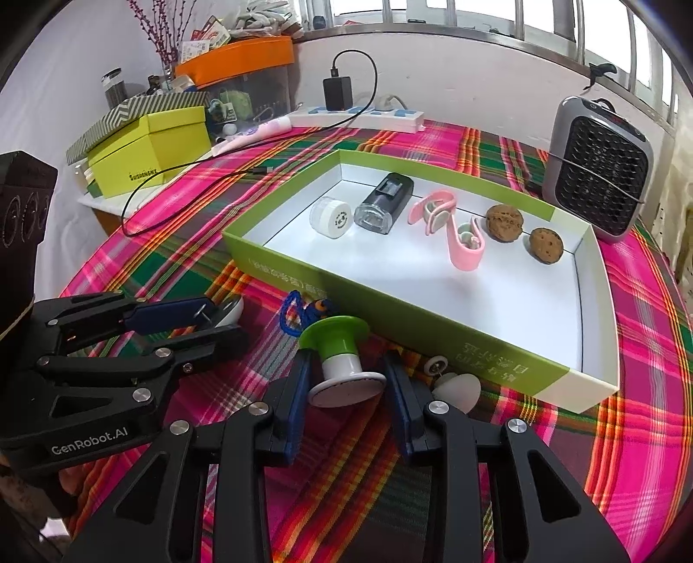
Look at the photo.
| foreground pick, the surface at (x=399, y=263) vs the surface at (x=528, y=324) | The surface at (x=528, y=324). |
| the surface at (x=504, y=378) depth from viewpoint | 106 mm. |
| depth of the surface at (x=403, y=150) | 297 mm. |
